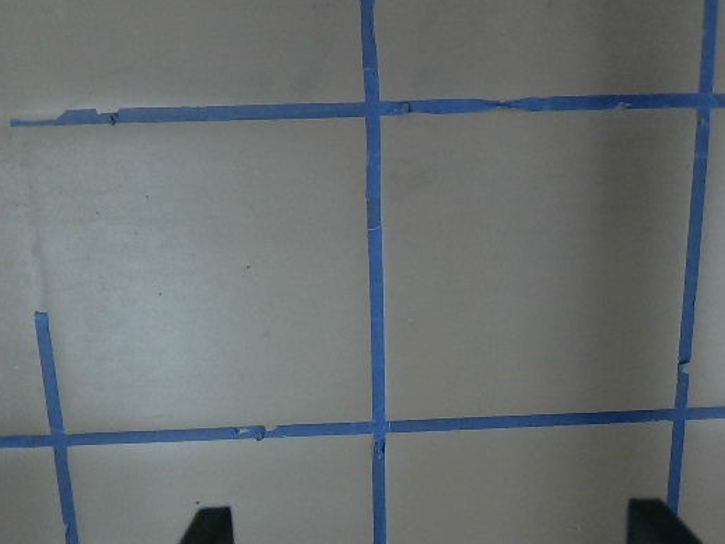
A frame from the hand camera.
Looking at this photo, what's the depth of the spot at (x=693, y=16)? 44.6 centimeters.
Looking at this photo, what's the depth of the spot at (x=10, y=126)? 45.6 centimeters.
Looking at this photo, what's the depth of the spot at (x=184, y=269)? 47.8 centimeters.
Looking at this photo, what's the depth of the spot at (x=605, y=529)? 52.7 centimeters.
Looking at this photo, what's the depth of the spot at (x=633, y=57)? 45.2 centimeters.
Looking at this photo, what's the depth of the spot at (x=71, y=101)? 45.4 centimeters.
